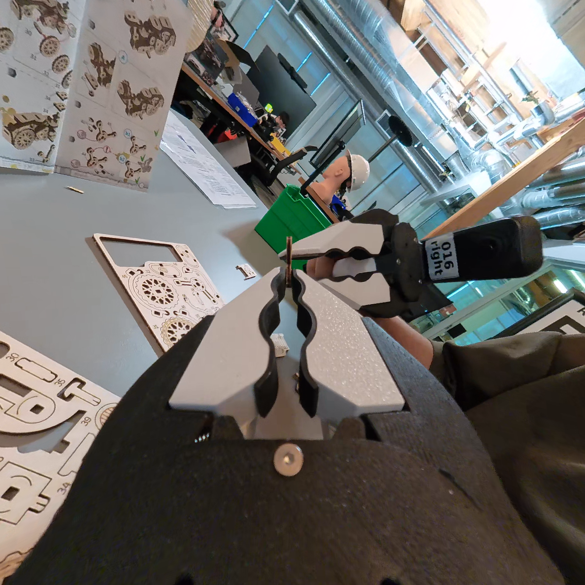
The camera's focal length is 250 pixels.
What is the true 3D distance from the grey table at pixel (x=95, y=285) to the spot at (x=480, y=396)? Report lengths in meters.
0.458
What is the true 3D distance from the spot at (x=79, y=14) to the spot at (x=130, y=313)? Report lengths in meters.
0.191
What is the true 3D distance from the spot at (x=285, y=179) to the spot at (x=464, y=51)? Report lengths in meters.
2.772
